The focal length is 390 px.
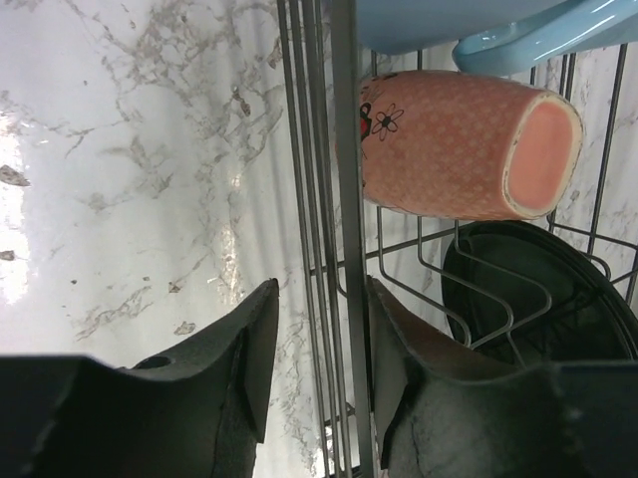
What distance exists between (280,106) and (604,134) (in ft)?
0.999

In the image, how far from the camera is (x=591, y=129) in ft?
1.081

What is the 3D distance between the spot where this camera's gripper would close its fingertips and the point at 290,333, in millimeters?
103

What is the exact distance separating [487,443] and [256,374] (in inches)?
2.64

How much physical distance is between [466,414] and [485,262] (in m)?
0.210

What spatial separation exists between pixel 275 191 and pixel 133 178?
7.0 cm

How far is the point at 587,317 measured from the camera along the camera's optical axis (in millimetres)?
201

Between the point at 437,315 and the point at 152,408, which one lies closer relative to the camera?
the point at 152,408

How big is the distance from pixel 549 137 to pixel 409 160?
0.162 feet

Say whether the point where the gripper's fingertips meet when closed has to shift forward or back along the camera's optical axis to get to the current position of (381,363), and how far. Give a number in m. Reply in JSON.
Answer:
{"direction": "back", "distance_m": 0.051}

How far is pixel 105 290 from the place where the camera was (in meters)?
0.186

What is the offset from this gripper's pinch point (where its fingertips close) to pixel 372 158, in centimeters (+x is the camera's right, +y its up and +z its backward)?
(2.2, 5.4, -1.8)

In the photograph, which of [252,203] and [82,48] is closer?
[82,48]

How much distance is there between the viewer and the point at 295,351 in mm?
249

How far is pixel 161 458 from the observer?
0.170 ft

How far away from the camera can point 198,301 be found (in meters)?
0.209

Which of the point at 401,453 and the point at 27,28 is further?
the point at 27,28

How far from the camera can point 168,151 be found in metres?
0.182

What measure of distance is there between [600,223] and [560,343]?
228 millimetres

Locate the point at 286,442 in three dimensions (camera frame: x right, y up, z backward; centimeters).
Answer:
(-2.6, -13.9, -26.7)

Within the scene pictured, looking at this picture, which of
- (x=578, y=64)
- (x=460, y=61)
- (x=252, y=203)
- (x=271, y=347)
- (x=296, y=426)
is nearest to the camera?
(x=271, y=347)

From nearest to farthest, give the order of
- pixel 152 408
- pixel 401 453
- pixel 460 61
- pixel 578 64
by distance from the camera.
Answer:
pixel 152 408, pixel 401 453, pixel 460 61, pixel 578 64

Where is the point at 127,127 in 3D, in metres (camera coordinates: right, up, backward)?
(-0.088, 0.050, -0.172)

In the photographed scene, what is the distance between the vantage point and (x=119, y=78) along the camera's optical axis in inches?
6.50

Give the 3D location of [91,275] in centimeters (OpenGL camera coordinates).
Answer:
(-10.9, -1.6, -18.1)

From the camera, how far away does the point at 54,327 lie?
0.180m

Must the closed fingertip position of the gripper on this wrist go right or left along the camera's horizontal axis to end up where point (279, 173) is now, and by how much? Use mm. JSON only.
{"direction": "left", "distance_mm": 23}
